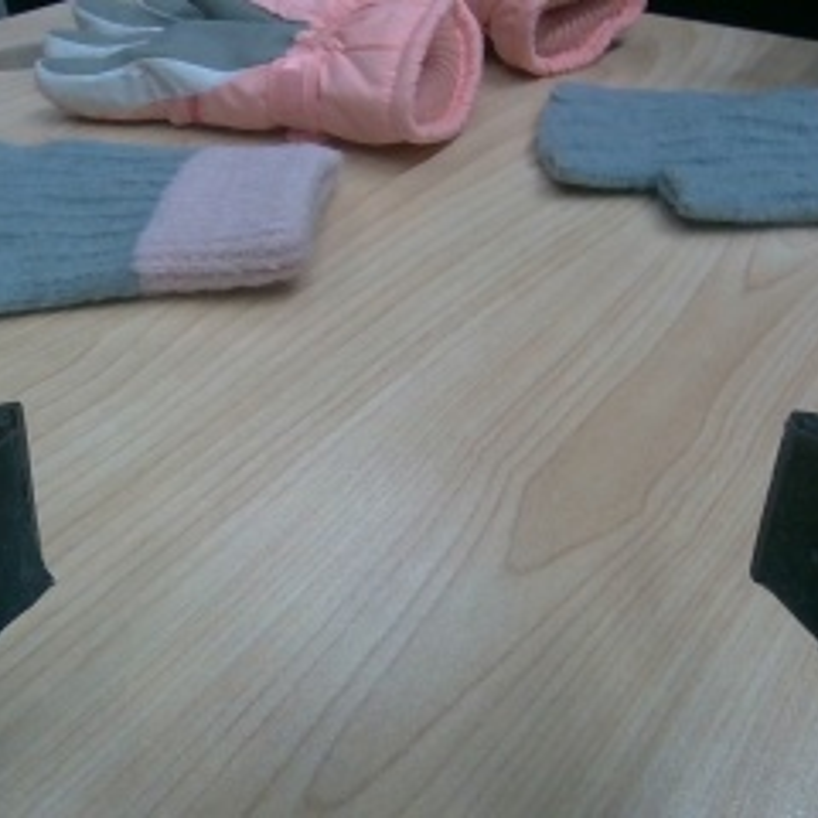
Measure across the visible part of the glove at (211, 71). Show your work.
True size ≈ 19.0 cm
Edge pixels: (39, 71), (478, 71)
Apparent size = 478 - 39 = 439 px
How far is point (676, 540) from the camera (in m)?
0.15
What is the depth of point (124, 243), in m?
0.23
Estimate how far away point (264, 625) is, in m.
0.14
